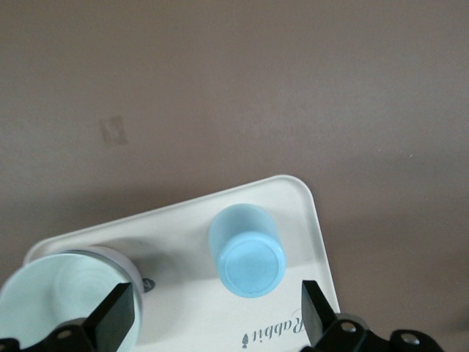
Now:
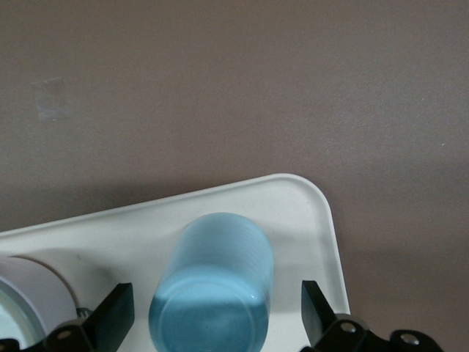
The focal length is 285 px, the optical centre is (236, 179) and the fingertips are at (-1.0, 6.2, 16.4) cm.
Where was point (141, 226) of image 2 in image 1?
[184, 217]
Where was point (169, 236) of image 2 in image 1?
[205, 223]
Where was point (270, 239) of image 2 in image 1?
[273, 218]
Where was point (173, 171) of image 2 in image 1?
[205, 177]
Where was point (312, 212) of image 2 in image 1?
[300, 199]
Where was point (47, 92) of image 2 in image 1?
[110, 125]
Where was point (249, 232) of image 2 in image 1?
[262, 214]
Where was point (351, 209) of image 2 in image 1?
[325, 195]
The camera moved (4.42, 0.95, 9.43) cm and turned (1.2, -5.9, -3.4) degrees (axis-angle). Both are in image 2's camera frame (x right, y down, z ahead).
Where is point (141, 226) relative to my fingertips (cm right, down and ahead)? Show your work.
In image 1: (184, 217)
Lens distortion: small
Corrected for the turn = (184, 217) rotated by (-1.2, 5.9, 3.4) degrees = (211, 220)
Parallax in x = 211 - 141 = 70 px
Pixels from centre = 211 - 236 = -25 px
Depth = (focal length * move right - pixels from centre * move ahead) / parallax = (285 * 4.42 - (-25) * 9.43) / 70 = (1259.7 - (-235.75)) / 70 = 1495.45 / 70 = 21.4 cm
Right of the camera = (x - centre x) * depth / focal length = (141 - 236) * 21.4 / 285 = -7.1 cm
Down from the camera = (y - centre y) * depth / focal length = (226 - 179) * 21.4 / 285 = 3.5 cm
From the fingertips = (right, down, depth) - fingertips = (-7.1, 3.5, 21.4) - (-1.0, 6.2, 16.4) = (-6.1, -2.7, 5.0) cm
If I closed now, would that point be between the fingertips? no
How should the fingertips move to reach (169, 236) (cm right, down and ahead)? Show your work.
In image 1: (205, 223)
Lens distortion: small
Corrected for the turn = (205, 223) rotated by (-1.2, 5.9, 3.4) degrees = (232, 228)
Parallax in x = 232 - 169 = 63 px
Pixels from centre = 232 - 236 = -4 px
Depth = (focal length * move right - pixels from centre * move ahead) / parallax = (285 * 4.42 - (-4) * 9.43) / 63 = (1259.7 - (-37.72)) / 63 = 1297.42 / 63 = 20.6 cm
Right of the camera = (x - centre x) * depth / focal length = (169 - 236) * 20.6 / 285 = -4.8 cm
Down from the camera = (y - centre y) * depth / focal length = (236 - 179) * 20.6 / 285 = 4.1 cm
From the fingertips = (right, down, depth) - fingertips = (-4.8, 4.1, 20.6) - (-1.0, 6.2, 16.4) = (-3.8, -2.1, 4.2) cm
If I closed now, would that point be between the fingertips? no
